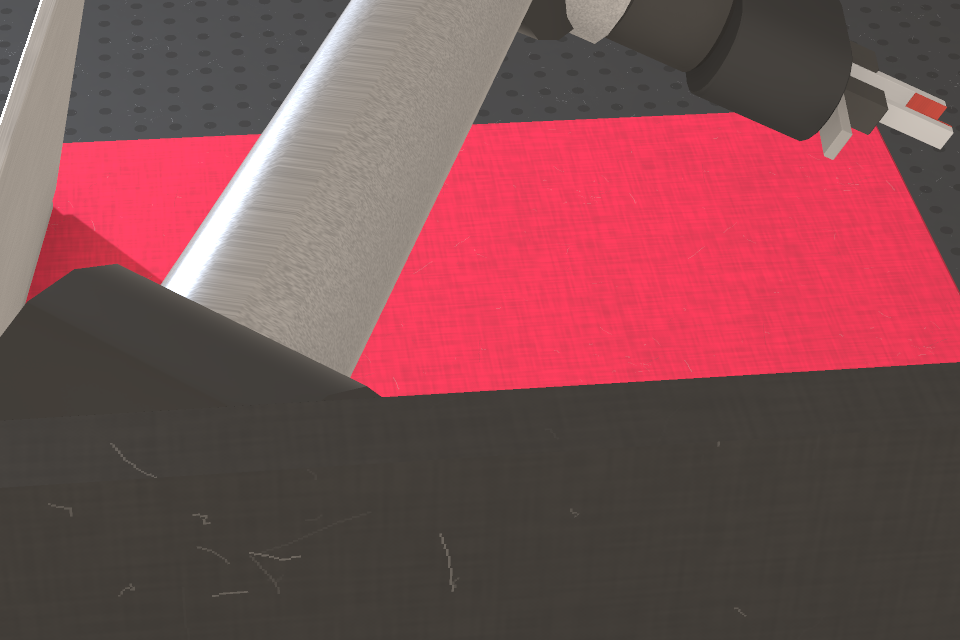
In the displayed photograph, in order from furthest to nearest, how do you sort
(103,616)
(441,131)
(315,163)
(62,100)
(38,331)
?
(62,100)
(441,131)
(315,163)
(38,331)
(103,616)

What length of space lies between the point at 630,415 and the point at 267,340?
228 millimetres

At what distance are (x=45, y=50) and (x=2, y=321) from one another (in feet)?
0.481

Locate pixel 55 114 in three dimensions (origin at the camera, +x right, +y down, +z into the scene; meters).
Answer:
(-0.223, -0.108, 1.195)

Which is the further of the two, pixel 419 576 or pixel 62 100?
pixel 62 100

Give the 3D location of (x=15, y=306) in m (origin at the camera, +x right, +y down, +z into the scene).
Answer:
(-0.242, -0.007, 1.184)

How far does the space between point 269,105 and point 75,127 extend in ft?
0.717

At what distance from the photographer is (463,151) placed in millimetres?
1380

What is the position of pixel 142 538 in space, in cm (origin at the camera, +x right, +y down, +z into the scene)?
(-6.7, 4.3, 44.8)

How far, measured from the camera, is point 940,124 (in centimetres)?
114.6

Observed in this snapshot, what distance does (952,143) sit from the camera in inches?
100.77

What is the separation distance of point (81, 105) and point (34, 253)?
52.89 inches

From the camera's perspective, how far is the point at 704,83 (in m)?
1.098

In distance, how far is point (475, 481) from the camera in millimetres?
450

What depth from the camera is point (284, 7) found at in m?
2.747

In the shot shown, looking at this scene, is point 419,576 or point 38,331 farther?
point 38,331

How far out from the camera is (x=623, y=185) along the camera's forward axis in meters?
1.357

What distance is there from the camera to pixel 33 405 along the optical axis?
649 mm

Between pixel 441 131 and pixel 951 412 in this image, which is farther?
pixel 441 131

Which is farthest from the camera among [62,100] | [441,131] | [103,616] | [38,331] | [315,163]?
[62,100]

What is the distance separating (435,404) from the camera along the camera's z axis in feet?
1.505

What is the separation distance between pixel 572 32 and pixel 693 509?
66.0 cm

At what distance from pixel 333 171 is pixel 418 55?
110 mm
